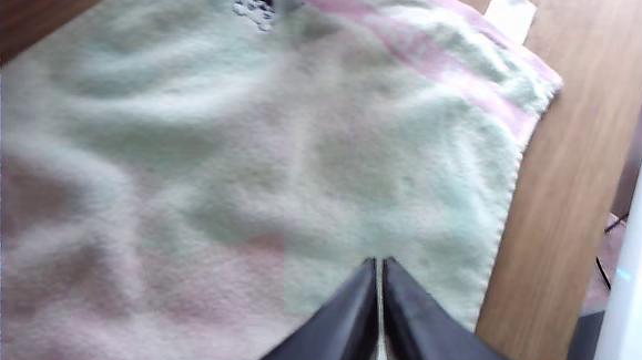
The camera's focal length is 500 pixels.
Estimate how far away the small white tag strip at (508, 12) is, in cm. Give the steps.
Physical size ≈ 3.0 cm
Edges: (490, 3), (530, 23)
Size in the image = √((530 − 490)² + (23 − 3)²) = 45 px
Depth = focal length × physical size / size in the image = 500 × 3.0 / 45 = 33.3 cm
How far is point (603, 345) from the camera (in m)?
0.281
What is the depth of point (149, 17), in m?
0.242
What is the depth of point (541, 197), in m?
0.285
